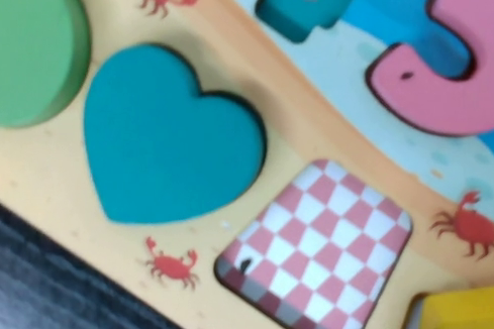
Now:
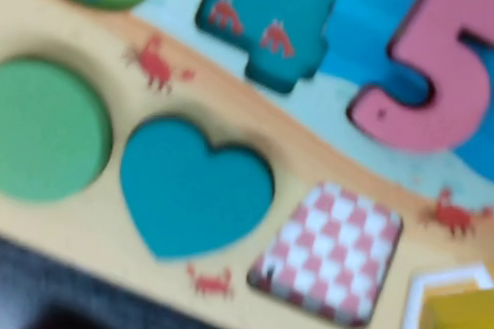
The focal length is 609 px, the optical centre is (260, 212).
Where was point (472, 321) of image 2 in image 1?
moved
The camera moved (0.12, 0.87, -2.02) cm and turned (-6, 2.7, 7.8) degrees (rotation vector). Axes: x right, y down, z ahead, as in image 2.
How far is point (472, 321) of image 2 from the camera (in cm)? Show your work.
In image 1: it moved, so can't triangulate
Estimated depth: about 10.5 cm
